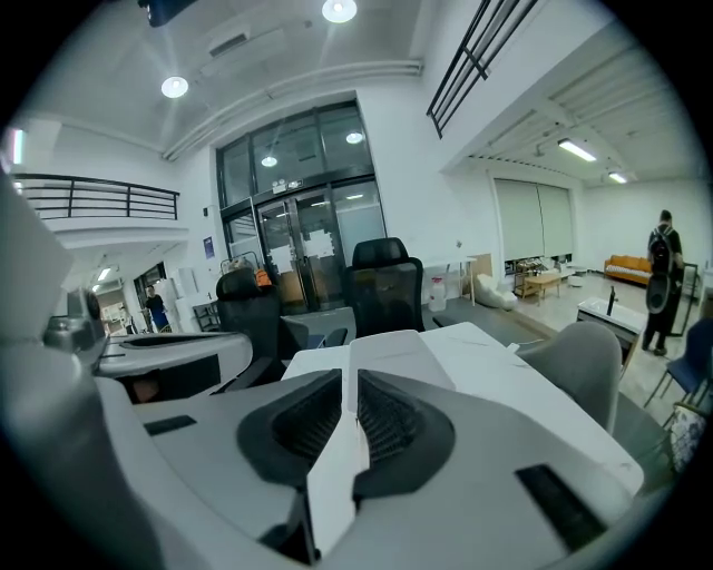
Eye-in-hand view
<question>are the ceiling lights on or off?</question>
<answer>the ceiling lights are on.</answer>
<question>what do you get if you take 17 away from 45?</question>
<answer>you get 28</answer>
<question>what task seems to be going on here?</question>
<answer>no clear task is going on, as the gripper doesn't seem to be handling anything.</answer>
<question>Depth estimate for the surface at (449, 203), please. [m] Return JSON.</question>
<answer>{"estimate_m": 2.58}</answer>
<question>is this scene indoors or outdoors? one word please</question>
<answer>indoors</answer>
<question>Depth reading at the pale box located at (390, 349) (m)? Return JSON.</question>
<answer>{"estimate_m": 0.40}</answer>
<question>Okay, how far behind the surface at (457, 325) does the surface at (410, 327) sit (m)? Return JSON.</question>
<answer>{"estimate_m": 0.45}</answer>
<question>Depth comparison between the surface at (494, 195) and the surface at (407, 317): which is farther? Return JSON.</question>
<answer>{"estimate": "surface at (494, 195)"}</answer>
